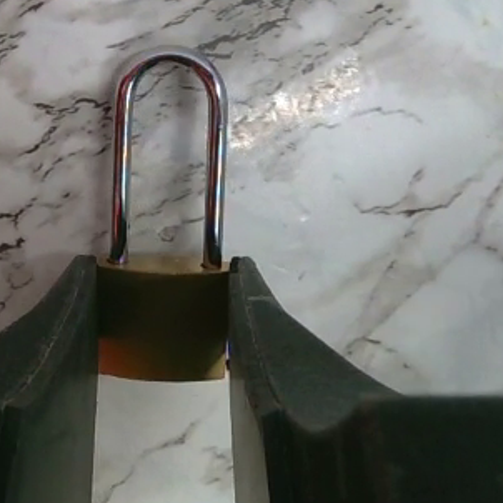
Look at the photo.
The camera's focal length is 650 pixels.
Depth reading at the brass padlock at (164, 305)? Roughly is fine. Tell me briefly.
About 140 millimetres from the camera.
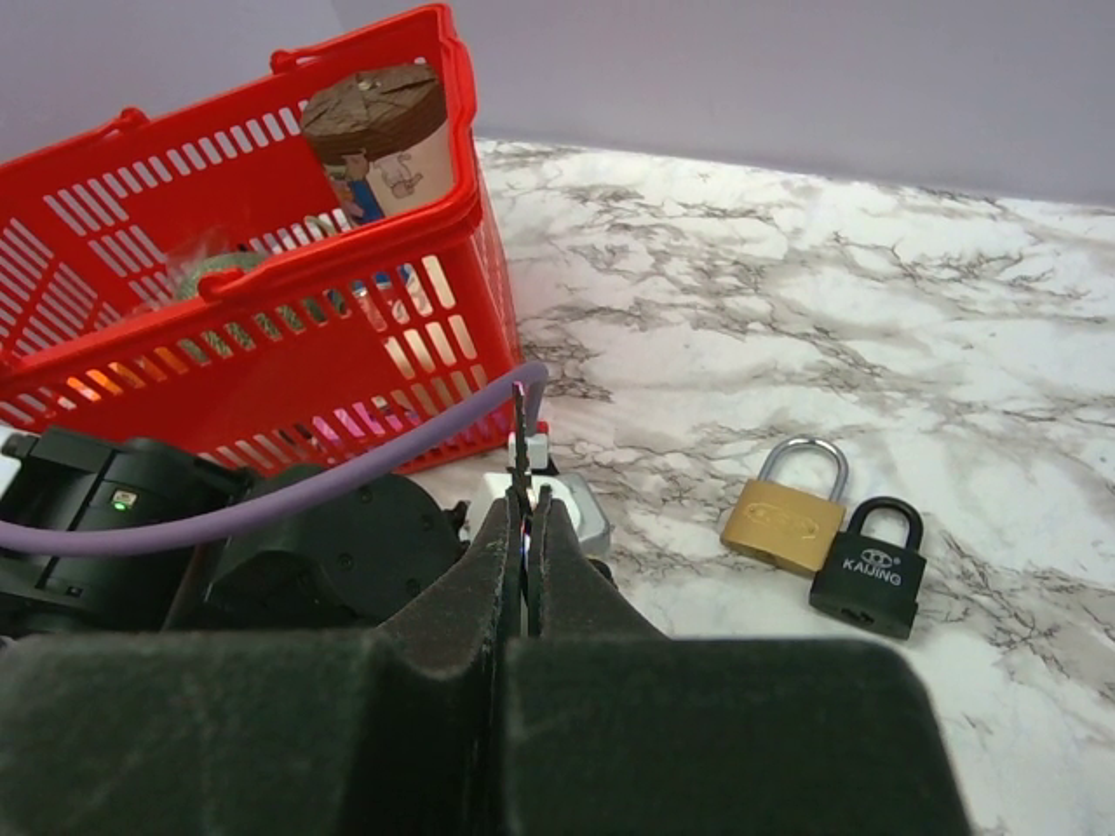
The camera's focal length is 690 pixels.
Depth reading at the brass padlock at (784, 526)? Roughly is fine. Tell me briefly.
About 441 millimetres from the camera.
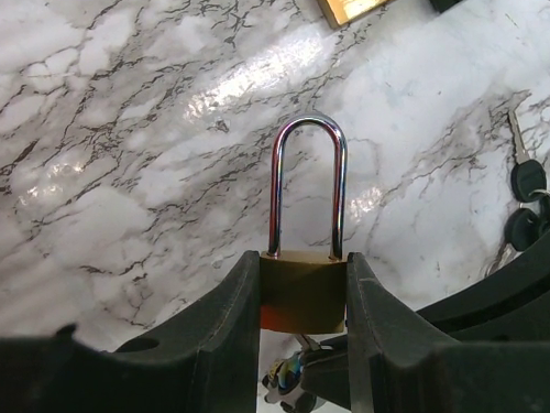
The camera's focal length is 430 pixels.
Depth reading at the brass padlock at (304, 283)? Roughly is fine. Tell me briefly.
About 141 millimetres from the camera.
